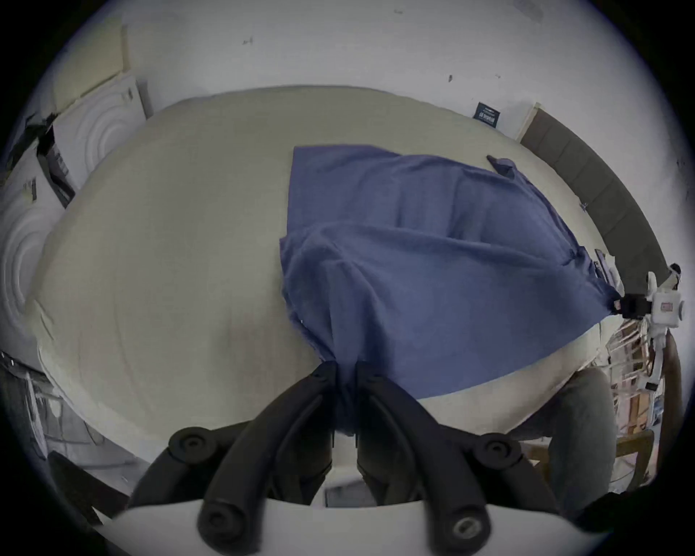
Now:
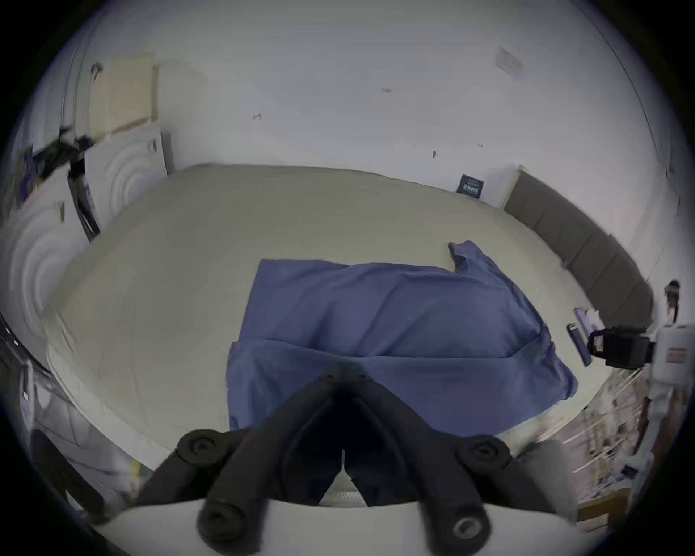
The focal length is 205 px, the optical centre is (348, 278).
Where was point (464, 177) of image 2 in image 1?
[480, 105]
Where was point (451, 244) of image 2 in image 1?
[489, 157]
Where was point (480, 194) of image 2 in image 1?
[497, 124]
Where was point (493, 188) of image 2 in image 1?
[509, 120]
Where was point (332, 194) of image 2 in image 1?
[352, 103]
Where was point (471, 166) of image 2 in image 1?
[487, 95]
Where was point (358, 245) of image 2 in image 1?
[405, 144]
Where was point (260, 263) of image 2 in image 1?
[293, 151]
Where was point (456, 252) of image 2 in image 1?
[499, 162]
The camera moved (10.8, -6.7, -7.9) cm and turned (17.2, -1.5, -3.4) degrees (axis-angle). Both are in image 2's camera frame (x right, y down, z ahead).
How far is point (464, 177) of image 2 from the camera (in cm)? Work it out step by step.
In image 1: (480, 105)
Lens distortion: too large to triangulate
Estimated depth ~ 101.1 cm
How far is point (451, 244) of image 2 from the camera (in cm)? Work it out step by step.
In image 1: (489, 157)
Lens distortion: too large to triangulate
Estimated depth ~ 52.1 cm
